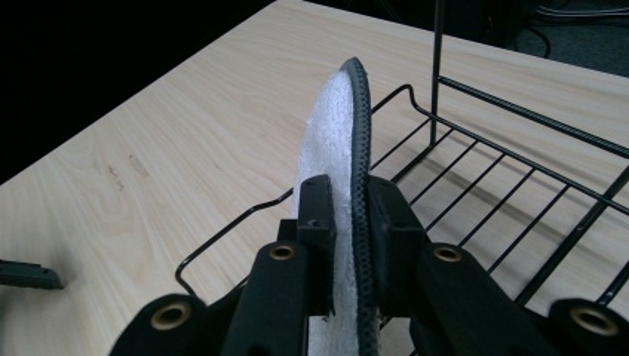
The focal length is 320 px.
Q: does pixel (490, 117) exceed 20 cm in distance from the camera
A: Yes.
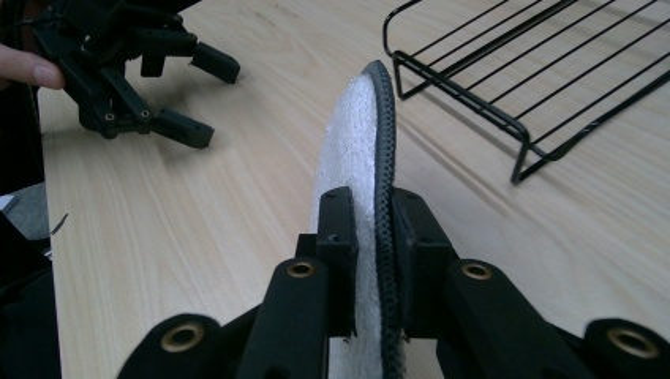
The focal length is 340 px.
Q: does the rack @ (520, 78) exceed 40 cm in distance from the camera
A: No.
